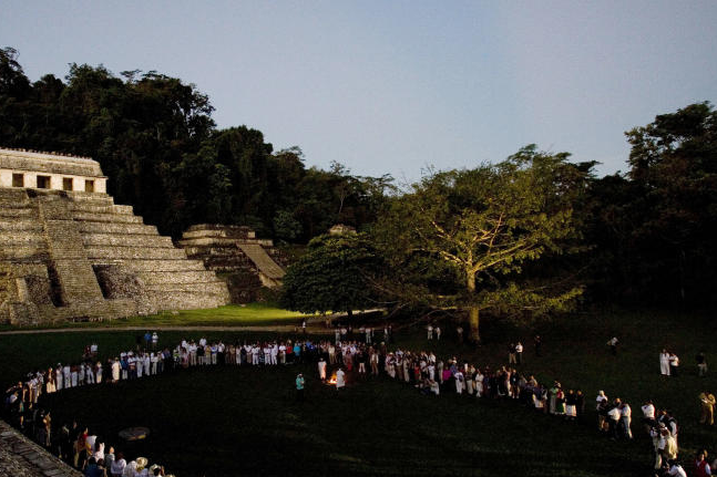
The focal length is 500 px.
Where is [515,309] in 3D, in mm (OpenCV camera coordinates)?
(6531, 3029, 22023)

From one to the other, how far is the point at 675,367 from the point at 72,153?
158 feet

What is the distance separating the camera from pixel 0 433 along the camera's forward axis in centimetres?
958

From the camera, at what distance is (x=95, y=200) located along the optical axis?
1451 inches

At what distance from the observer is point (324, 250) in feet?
91.0

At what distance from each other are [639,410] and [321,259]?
53.5 ft

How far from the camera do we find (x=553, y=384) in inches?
635

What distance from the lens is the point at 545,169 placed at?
2655cm

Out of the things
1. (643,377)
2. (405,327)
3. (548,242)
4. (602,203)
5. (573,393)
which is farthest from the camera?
(602,203)

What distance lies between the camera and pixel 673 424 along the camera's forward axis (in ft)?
38.5

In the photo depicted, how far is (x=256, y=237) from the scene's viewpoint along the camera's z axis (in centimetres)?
5082

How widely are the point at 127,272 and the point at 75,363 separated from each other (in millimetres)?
15130

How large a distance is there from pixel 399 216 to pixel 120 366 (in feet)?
45.9

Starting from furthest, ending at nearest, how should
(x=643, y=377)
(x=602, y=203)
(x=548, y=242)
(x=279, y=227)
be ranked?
1. (x=279, y=227)
2. (x=602, y=203)
3. (x=548, y=242)
4. (x=643, y=377)

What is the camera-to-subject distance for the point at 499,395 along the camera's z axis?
1620 cm

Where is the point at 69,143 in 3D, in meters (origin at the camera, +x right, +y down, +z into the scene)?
(-27.73, -9.15, 44.59)

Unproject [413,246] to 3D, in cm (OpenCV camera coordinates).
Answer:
(247, 38, 2368)

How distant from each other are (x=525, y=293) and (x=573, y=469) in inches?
449

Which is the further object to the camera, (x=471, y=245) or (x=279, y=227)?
(x=279, y=227)

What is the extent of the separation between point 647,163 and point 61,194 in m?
41.0

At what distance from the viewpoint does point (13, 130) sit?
41125mm

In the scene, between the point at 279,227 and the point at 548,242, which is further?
the point at 279,227

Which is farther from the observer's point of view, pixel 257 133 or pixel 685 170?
pixel 257 133
